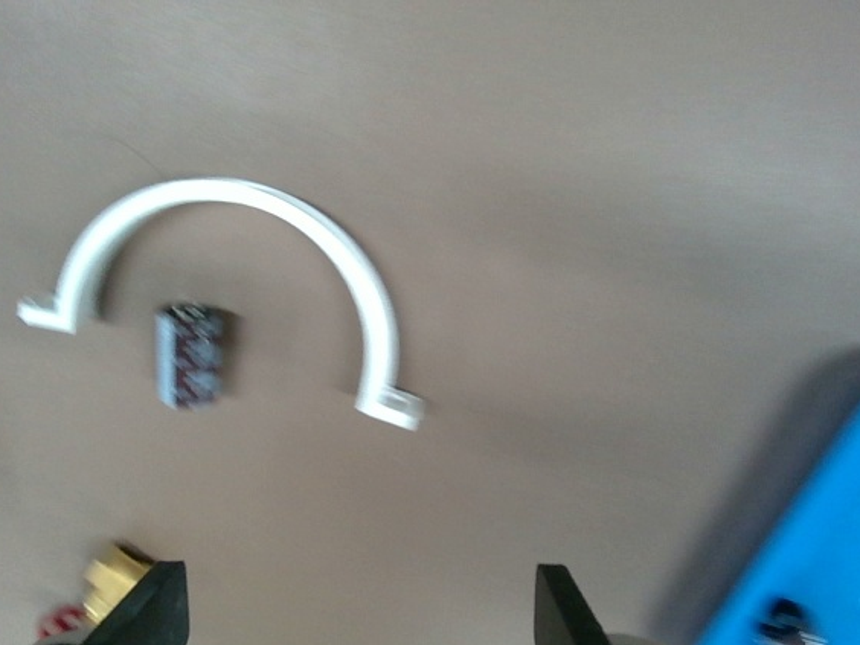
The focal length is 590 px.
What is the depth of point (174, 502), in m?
0.349
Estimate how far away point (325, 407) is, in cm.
32.0
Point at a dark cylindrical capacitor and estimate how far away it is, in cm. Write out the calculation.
Location: (188, 327)
Endpoints: (189, 304), (189, 407)
Size in pixels = 407 - 304 = 103 px
True size: about 5.2 cm
Distance = focal length * true size / size in pixels = 590 * 5.2 / 103 = 29.8 cm
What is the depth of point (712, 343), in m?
0.296
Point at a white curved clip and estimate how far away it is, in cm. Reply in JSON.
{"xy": [60, 311], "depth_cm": 28.0}
